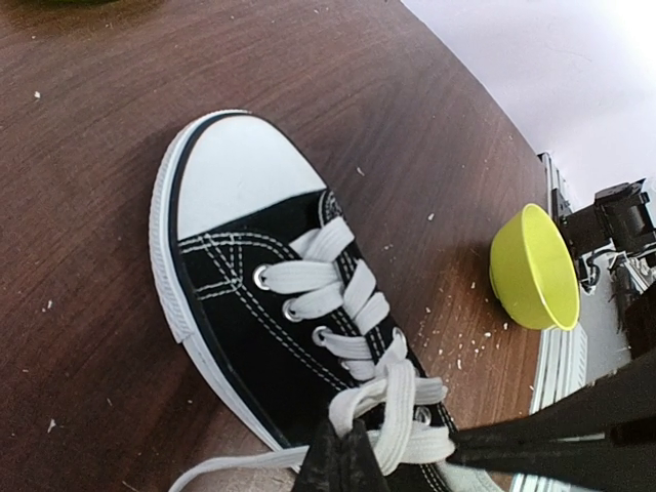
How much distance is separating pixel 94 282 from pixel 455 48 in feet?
1.93

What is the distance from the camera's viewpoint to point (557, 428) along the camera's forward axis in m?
0.08

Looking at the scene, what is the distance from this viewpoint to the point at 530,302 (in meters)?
0.23

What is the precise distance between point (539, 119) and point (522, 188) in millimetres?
222

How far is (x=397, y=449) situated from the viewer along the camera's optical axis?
0.09 m

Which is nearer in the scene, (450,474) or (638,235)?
(450,474)

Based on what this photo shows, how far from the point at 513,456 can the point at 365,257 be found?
140 millimetres

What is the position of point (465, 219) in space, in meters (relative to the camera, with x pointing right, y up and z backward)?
(0.113, 0.032, -0.288)

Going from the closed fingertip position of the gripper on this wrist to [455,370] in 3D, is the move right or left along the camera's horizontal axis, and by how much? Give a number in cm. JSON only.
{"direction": "right", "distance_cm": 8.0}

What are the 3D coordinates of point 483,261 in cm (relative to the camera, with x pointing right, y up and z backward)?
(12.6, -0.5, -28.0)

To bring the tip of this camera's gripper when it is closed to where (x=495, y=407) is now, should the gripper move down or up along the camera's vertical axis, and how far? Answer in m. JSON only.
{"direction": "down", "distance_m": 0.063}

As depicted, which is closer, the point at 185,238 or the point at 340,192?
the point at 185,238

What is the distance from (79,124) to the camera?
0.431ft

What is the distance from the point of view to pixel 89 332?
11.1cm

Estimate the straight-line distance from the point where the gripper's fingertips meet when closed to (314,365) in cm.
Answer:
4.2

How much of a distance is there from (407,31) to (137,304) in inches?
17.95

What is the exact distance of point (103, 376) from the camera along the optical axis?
109 millimetres

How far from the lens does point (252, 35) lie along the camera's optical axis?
22.2 cm

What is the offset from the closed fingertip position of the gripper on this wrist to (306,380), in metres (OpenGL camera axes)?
(-0.013, 0.004, -0.037)

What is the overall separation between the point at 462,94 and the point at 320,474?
1.516 feet

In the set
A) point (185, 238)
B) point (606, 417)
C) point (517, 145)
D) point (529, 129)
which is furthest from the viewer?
point (529, 129)

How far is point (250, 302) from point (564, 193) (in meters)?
0.62

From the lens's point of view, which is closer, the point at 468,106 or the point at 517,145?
the point at 468,106

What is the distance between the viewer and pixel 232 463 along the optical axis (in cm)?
12.3

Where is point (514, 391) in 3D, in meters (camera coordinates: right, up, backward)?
(0.149, -0.113, -0.250)

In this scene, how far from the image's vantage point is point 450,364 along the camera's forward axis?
0.711 feet

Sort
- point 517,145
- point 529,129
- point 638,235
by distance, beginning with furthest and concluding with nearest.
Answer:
point 529,129 > point 517,145 > point 638,235
